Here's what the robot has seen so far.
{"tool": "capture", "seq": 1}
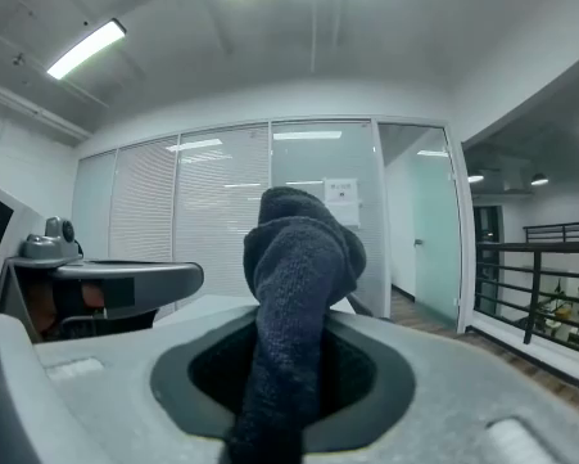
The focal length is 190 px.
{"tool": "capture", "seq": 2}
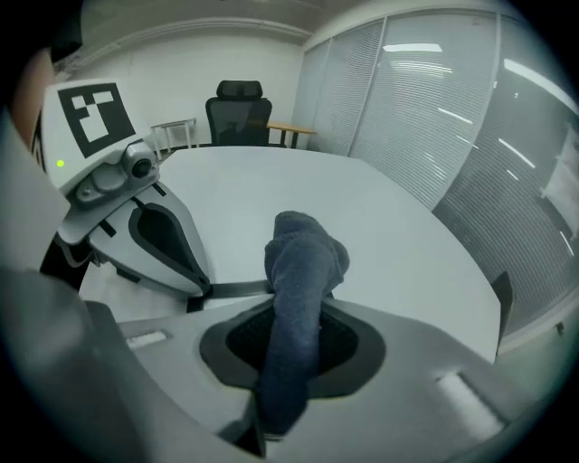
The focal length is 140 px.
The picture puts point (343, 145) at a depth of one hundred fifty-four centimetres.
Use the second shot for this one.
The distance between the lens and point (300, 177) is thirty-eight centimetres.
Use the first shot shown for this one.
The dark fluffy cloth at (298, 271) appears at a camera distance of nine centimetres.
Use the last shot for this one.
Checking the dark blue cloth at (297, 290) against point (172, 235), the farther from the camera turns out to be point (172, 235).
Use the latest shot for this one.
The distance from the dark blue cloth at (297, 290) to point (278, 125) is one hundred ninety-four centimetres.
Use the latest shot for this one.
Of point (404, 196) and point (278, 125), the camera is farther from point (278, 125).
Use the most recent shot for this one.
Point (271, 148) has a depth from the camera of fifty-six centimetres.
